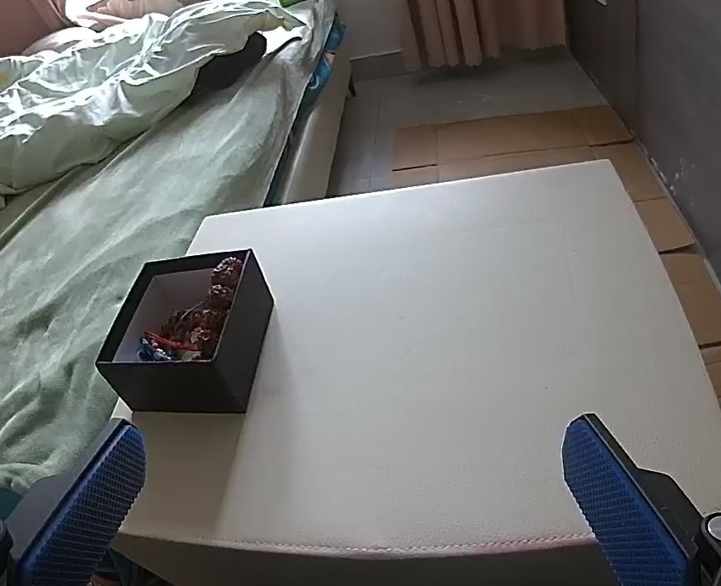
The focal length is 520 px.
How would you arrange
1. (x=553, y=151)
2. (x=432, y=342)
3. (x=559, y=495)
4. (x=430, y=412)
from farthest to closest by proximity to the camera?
1. (x=553, y=151)
2. (x=432, y=342)
3. (x=430, y=412)
4. (x=559, y=495)

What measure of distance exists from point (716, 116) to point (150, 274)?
0.957 metres

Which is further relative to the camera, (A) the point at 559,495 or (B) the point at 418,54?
(B) the point at 418,54

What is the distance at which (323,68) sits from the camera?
1.295 metres

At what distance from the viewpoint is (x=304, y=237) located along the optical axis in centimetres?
50.4

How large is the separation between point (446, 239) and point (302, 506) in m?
0.260

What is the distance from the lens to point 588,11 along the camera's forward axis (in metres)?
1.352

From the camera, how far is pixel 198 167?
69.5 cm

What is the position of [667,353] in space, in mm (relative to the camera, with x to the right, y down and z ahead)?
(206, 42, 307)

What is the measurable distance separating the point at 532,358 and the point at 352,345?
5.24 inches

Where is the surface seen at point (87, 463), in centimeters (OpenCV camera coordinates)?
(-5.2, 3.3, 8.8)

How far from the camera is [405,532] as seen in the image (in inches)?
10.69

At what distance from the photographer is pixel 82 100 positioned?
84.2 cm

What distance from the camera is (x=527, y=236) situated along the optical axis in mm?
428

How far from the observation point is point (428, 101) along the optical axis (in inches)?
66.12

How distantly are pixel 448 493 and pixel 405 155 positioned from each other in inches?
50.12

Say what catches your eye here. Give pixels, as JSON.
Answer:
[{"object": "jewelry", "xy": [198, 317]}]

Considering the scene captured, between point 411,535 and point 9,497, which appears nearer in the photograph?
point 411,535
